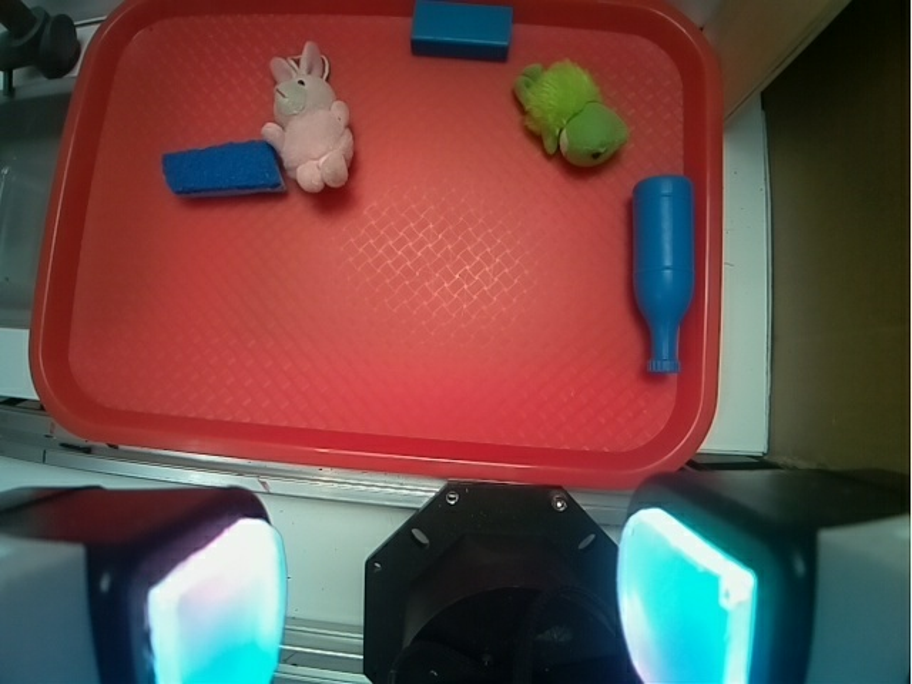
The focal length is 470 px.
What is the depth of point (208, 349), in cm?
28.5
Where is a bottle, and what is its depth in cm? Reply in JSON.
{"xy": [661, 264], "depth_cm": 25.2}
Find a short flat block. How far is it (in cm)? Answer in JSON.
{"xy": [460, 30], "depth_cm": 28.2}
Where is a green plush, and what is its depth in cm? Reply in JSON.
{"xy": [570, 123], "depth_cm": 26.4}
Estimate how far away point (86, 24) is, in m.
0.31
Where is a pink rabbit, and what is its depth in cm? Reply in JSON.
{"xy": [309, 123], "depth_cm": 26.5}
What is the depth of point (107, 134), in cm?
29.7
